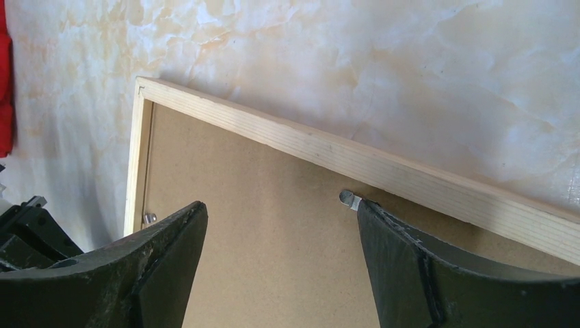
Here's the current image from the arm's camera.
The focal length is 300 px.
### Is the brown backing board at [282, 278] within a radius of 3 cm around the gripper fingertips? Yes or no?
no

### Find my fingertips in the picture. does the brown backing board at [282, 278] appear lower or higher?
lower

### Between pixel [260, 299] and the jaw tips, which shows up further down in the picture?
pixel [260, 299]

